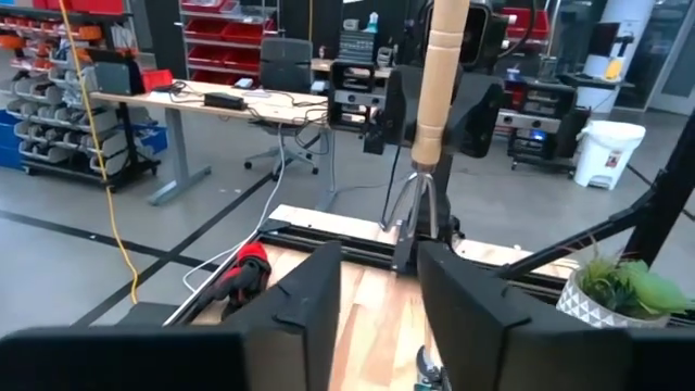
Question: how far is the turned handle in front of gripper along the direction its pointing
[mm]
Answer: Approx. 97 mm

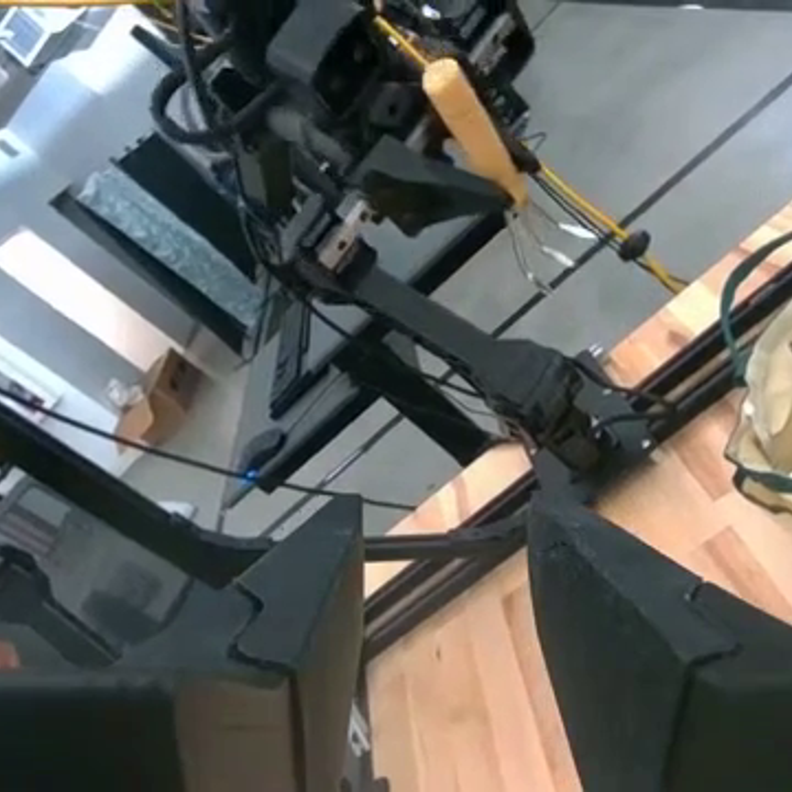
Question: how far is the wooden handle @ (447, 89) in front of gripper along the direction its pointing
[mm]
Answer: Approx. 226 mm

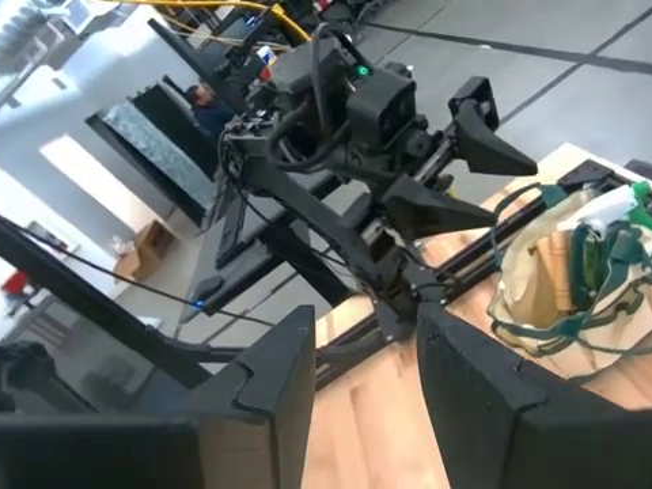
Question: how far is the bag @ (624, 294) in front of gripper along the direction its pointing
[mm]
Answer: Approx. 292 mm

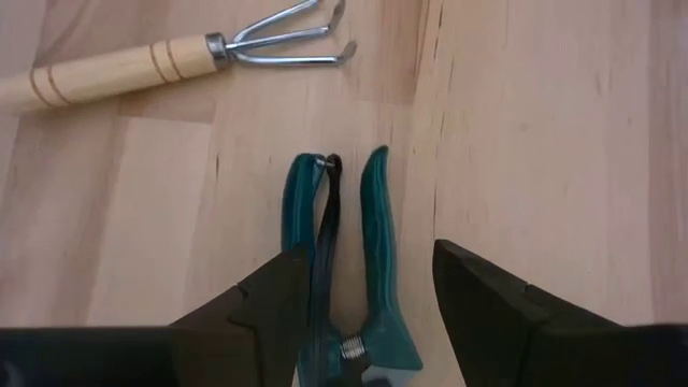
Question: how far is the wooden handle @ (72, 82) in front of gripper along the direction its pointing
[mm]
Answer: Approx. 59 mm

